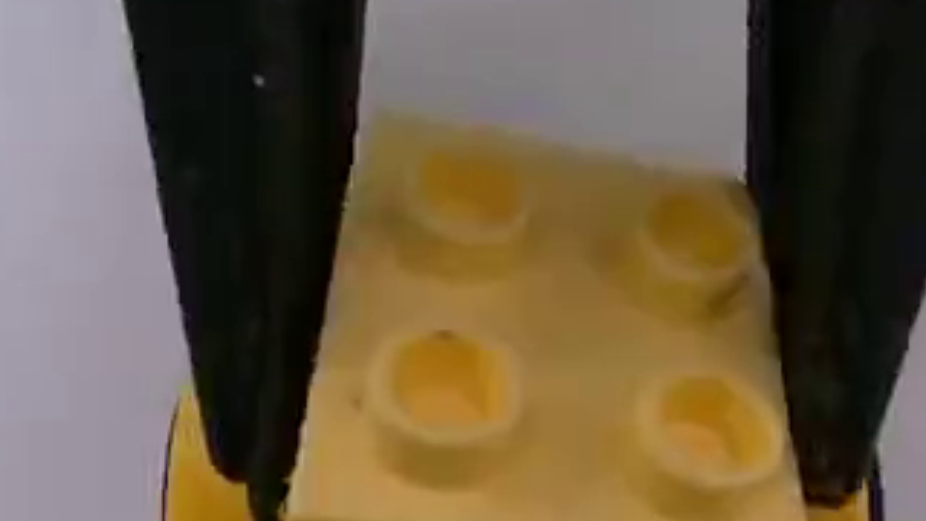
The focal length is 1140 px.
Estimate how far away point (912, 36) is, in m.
0.065
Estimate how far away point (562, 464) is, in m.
0.071
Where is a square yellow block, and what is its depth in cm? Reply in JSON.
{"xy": [545, 426], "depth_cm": 7.2}
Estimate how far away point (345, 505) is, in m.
0.068
